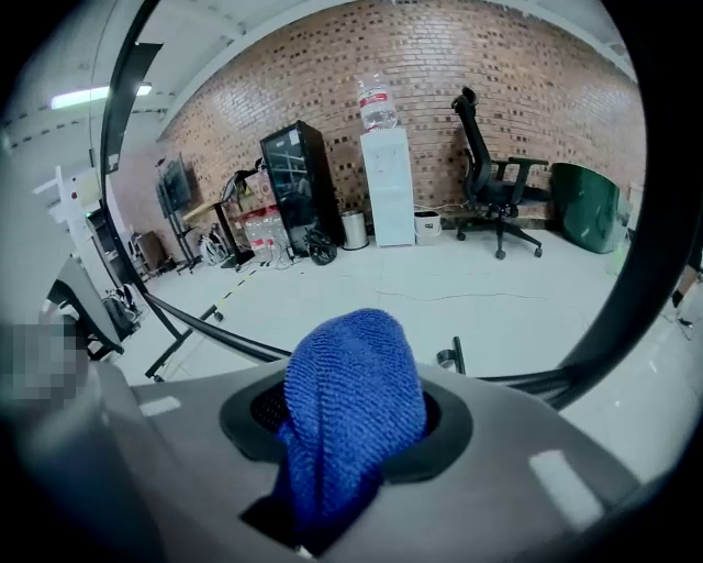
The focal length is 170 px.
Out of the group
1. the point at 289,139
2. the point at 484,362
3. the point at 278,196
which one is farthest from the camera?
the point at 278,196

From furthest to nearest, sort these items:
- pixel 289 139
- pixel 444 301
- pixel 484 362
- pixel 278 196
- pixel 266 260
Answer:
pixel 266 260 → pixel 278 196 → pixel 289 139 → pixel 444 301 → pixel 484 362

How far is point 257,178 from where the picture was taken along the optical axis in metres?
1.03

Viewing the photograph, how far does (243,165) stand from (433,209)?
6.004ft

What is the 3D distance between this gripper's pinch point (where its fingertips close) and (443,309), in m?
0.61

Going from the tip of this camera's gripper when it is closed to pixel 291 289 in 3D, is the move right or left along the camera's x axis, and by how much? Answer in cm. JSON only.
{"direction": "left", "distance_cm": 31.9}

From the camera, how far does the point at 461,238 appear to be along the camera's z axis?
1.02 m

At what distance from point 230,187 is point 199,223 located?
4.524 ft

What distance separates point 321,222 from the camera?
1099 mm

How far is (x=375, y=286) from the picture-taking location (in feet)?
2.61

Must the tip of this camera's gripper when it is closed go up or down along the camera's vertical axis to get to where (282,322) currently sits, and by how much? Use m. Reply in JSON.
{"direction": "down", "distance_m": 0.142}

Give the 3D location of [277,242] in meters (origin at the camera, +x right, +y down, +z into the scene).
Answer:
(-0.559, -0.289, 1.231)

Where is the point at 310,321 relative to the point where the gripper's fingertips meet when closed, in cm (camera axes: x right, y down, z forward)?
(-15.3, 12.6, 57.0)

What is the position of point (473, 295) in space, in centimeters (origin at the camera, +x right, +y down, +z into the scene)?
(53.1, 6.8, 60.2)

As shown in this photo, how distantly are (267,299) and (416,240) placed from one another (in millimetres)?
1019

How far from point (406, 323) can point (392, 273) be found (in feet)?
1.15

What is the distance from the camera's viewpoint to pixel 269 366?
0.272ft

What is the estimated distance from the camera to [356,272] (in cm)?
94.0

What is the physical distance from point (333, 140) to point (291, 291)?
119.0 centimetres

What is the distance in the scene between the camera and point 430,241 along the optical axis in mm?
1024

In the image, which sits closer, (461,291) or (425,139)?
(461,291)

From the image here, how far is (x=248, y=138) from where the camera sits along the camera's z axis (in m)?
1.14

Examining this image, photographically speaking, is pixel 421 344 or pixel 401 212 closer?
pixel 421 344

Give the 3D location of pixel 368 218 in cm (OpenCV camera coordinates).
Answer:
(17.3, -52.2, 136.8)

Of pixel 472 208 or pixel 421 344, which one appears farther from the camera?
pixel 472 208

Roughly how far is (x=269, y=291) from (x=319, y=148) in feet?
3.47

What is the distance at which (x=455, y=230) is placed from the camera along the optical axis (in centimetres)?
119.8
